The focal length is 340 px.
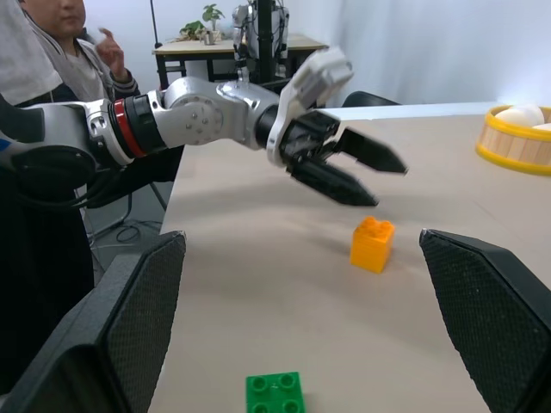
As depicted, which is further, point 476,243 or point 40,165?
point 40,165

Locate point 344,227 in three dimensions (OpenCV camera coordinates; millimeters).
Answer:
(79, 25, 376)

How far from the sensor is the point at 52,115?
300 millimetres

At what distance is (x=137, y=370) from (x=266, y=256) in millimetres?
270

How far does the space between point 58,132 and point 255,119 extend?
0.581ft

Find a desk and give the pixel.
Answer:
(224, 47)

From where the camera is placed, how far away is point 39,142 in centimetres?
28.5

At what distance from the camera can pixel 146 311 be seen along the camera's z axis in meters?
0.071

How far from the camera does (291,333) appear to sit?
255mm

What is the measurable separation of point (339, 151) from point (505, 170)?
13.23 inches

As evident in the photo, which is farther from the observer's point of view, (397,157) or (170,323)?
(397,157)

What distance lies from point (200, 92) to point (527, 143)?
0.484 meters

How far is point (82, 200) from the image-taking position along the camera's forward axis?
0.347 meters

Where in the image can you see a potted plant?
(210, 15)

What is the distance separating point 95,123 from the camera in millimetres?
316

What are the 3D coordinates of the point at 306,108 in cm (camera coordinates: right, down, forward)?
(3.1, -8.9, 31.4)

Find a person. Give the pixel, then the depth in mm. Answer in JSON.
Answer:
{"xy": [59, 51], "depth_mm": 978}

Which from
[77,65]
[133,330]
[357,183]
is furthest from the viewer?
[77,65]

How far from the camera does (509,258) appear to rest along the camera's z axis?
73 millimetres

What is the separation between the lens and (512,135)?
1.691 ft
